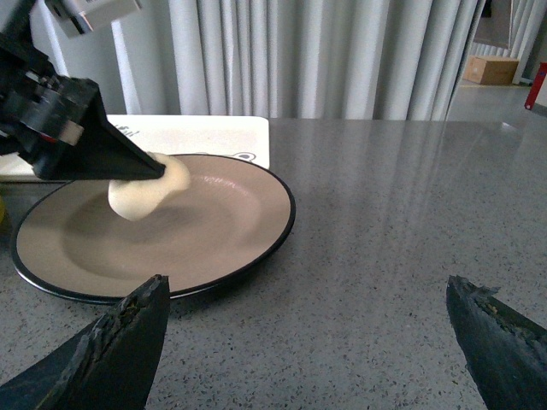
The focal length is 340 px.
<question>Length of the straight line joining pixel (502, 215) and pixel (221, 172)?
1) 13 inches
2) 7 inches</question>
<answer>1) 13 inches</answer>
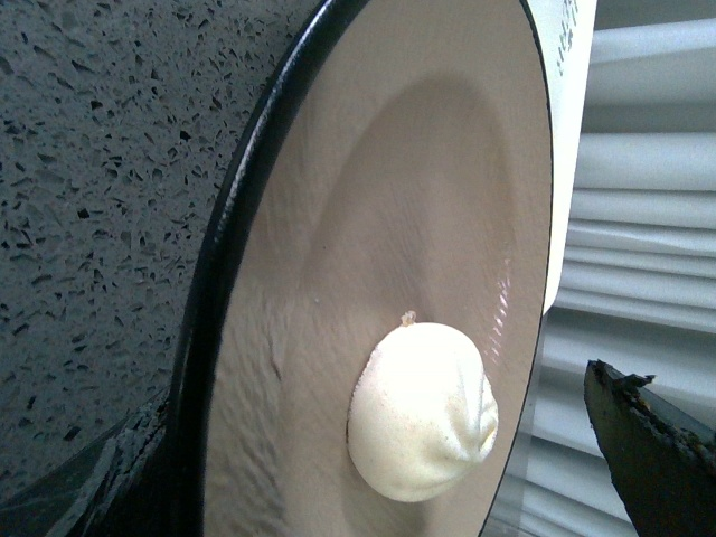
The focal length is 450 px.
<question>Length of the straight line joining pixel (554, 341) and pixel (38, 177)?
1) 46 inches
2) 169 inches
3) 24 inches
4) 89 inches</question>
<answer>3) 24 inches</answer>
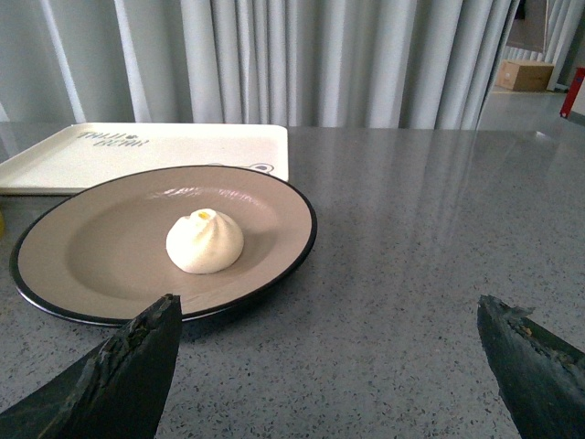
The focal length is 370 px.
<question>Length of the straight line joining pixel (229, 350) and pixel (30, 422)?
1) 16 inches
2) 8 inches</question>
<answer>2) 8 inches</answer>
